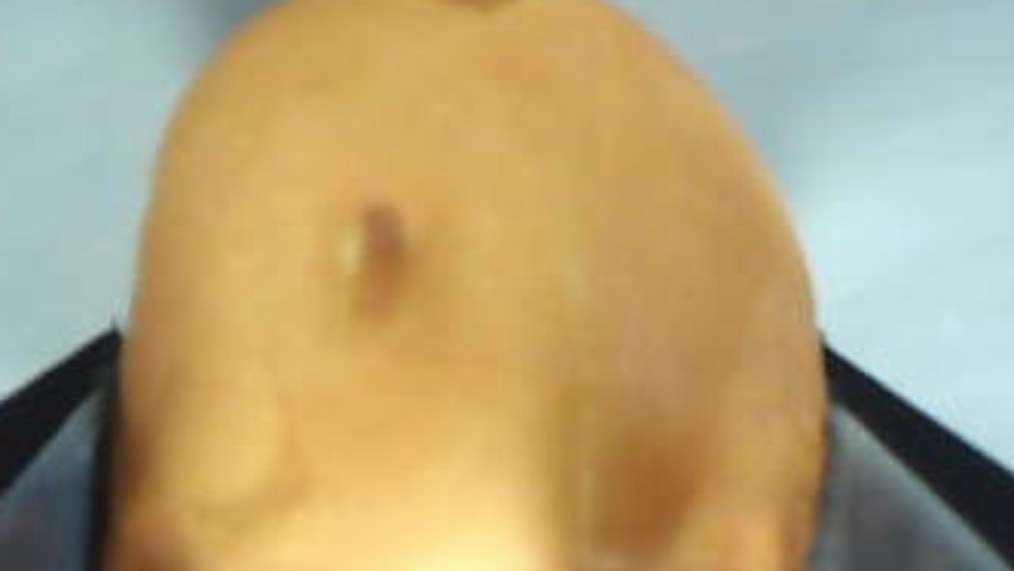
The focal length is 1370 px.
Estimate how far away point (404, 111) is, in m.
0.095
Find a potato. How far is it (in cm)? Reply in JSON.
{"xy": [471, 407], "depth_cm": 8.7}
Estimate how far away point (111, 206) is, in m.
0.167
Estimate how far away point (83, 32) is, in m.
0.156
